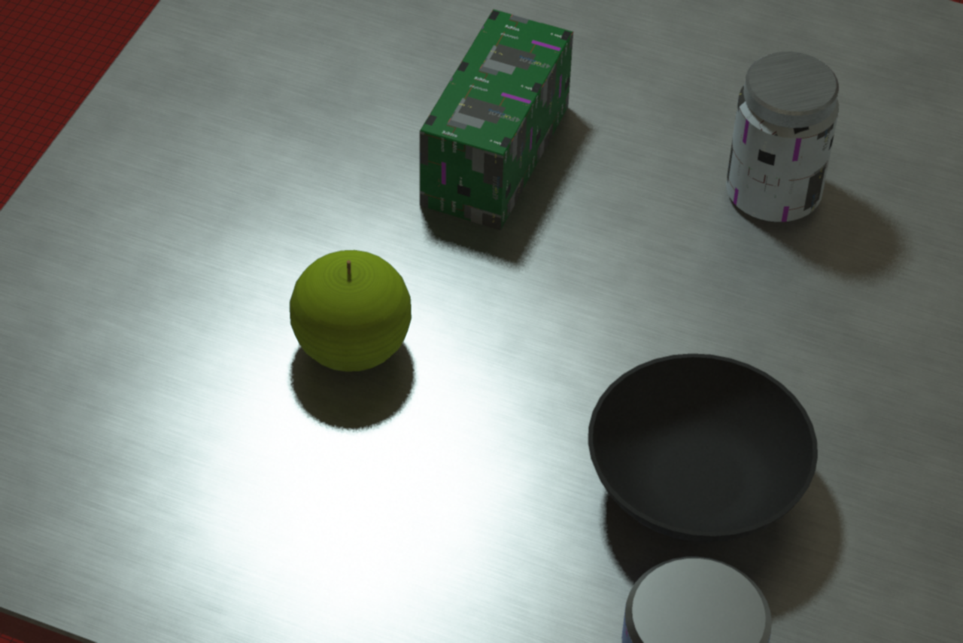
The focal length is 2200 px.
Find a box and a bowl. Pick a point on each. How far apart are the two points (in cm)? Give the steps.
Box: pixel (495, 119), depth ≈ 148.0 cm
Bowl: pixel (702, 446), depth ≈ 139.0 cm
Offset in the image plane ≈ 25.1 cm
Depth offset = 148.0 - 139.0 = 9.0 cm
Straight-line distance = sqrt(offset in the image plane^2 + depth offset^2) = sqrt(25.1^2 + 9.0^2) = 26.7 cm
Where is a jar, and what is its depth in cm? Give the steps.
Pixel: (782, 136)
Edge pixels: (765, 220), (798, 53)
Apparent span = sqrt((798 - 765)^2 + (220 - 53)^2) = 170 px
Real span ≈ 11.7 cm
Distance = focal length * real span / apparent span = 2200 * 11.7 / 170 = 151.4 cm
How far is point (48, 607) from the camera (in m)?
1.307
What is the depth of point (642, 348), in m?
1.448
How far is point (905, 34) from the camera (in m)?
1.655
